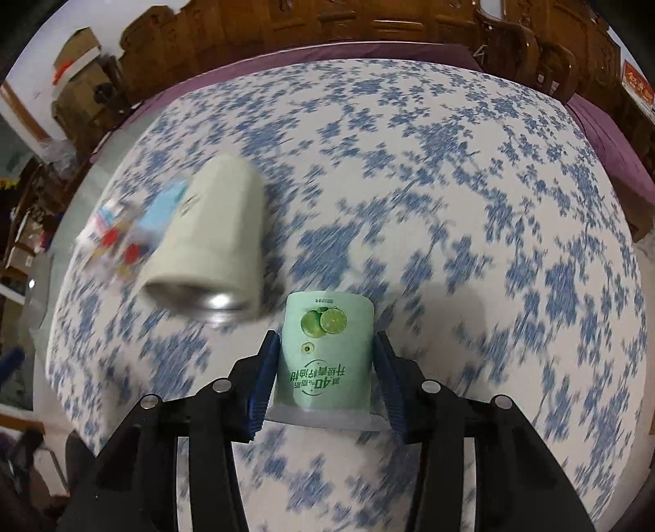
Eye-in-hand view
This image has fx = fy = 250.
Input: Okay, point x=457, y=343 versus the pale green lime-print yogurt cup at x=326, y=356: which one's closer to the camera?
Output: the pale green lime-print yogurt cup at x=326, y=356
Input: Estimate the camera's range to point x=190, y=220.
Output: 0.153 metres
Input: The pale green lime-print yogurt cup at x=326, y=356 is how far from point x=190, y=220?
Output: 0.129 metres
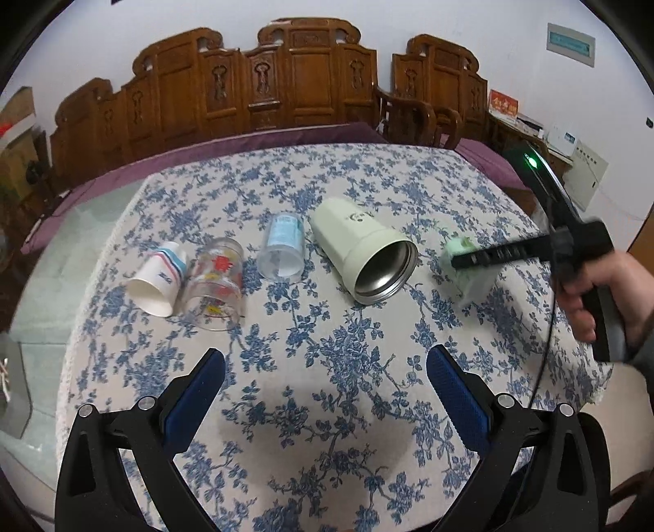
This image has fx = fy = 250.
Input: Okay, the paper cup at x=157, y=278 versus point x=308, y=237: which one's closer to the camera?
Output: the paper cup at x=157, y=278
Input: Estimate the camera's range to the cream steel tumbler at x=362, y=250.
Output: 0.254 metres
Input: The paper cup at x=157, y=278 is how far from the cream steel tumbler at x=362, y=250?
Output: 0.239 metres
